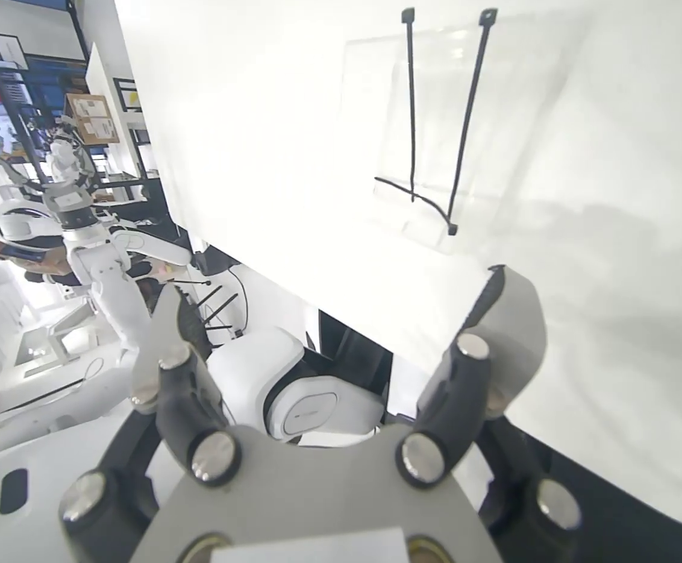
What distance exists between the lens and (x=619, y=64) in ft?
0.336

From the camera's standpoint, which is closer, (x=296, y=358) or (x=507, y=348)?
(x=507, y=348)

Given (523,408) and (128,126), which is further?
(128,126)

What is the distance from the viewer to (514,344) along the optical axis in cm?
8.2

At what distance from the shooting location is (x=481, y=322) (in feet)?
0.281

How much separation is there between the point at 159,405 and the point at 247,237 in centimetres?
38.3

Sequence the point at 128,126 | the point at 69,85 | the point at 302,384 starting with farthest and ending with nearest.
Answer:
the point at 69,85, the point at 128,126, the point at 302,384

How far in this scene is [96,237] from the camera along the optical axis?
58.1 centimetres

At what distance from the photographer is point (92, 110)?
1.394m

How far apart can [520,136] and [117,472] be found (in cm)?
19.9

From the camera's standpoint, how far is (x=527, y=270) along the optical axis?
0.490 feet

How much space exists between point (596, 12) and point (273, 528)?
7.70 inches

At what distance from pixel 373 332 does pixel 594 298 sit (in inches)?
6.43

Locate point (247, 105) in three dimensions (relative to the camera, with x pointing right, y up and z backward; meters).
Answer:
(-0.114, 0.214, -0.311)

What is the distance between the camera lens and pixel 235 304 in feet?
8.412

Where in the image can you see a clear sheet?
(516, 87)

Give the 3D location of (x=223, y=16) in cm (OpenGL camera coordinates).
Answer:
(-13.3, 30.1, -28.6)

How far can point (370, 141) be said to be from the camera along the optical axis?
0.198 metres
